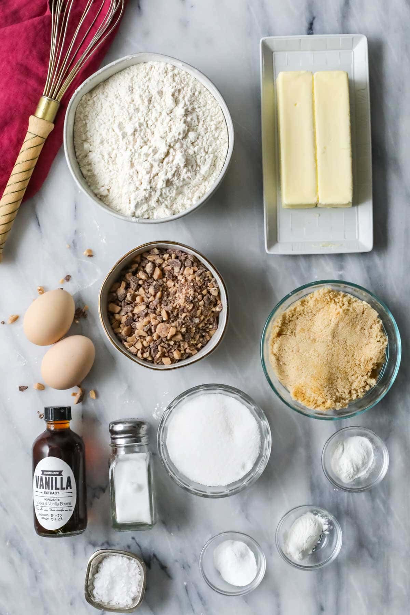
Q1. What's the straight distance from the stick of butter at x=297, y=138 over to the bowl of toffee bits at x=163, y=305 in metres?
A1. around 0.193 m

Q2. Report the longest visible dimension of the vanilla extract bottle. I need it in metres.
A2. around 0.114 m

Q3. What does the stick of butter at x=297, y=138 measure across in metres?
A3. around 0.031 m

Q4. how long the white rectangular dish at x=316, y=219 in real life
I need it in metres.
A4. around 0.201 m

Q5. Please check if the white ceramic bowl at x=106, y=76's width goes beyond 0.2 m. True or false?
A5. false

Q6. To pick up the bowl of toffee bits at x=163, y=305, how wide is it across in metres?
A6. around 0.117 m

Q7. In the real world, how wide is the white rectangular dish at x=316, y=219 in metres?
A7. around 0.100 m

Q8. how wide would u say the vanilla extract bottle is
I need it in metres.
A8. around 0.046 m

